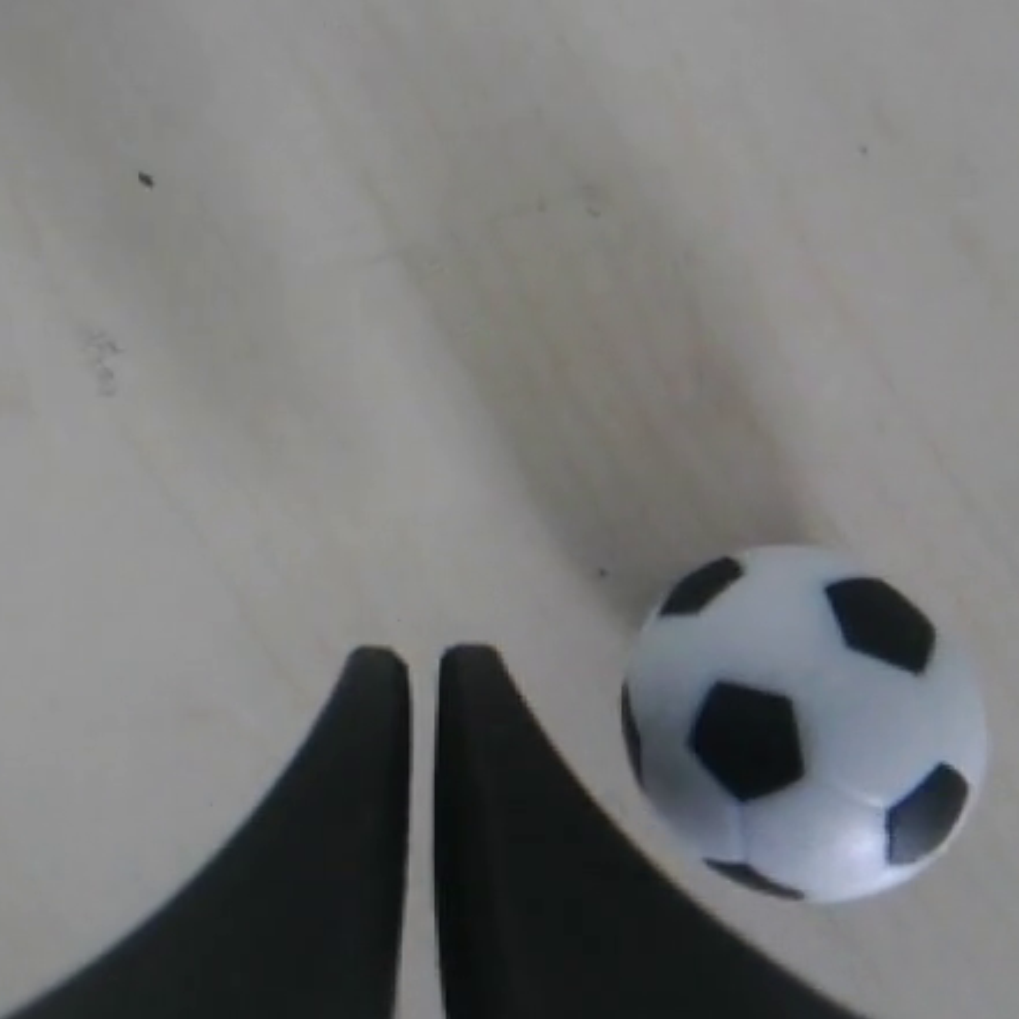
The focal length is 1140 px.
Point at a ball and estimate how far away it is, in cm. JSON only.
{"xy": [807, 738], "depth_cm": 10.1}
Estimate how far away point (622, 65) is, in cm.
13.4
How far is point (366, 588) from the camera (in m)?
0.14
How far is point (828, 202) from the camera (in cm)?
13.1
